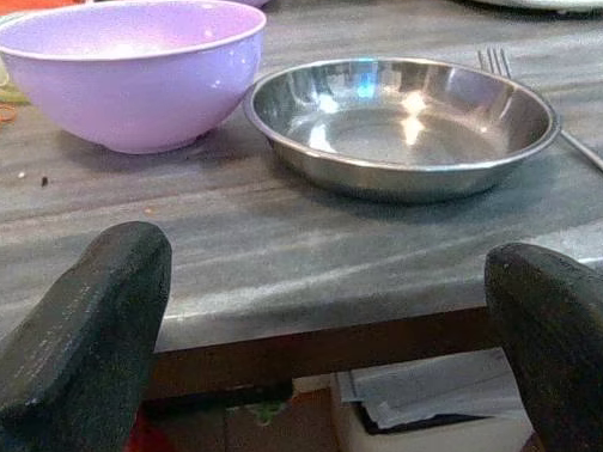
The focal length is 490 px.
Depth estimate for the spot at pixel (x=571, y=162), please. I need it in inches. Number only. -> 10.1
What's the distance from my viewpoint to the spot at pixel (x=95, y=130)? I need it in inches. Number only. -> 9.3
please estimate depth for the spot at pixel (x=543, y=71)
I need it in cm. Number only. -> 38.8
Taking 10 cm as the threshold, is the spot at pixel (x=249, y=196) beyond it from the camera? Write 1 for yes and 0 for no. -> 1
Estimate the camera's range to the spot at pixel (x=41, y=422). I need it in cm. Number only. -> 5.4
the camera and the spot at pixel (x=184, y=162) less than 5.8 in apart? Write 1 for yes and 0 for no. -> 0
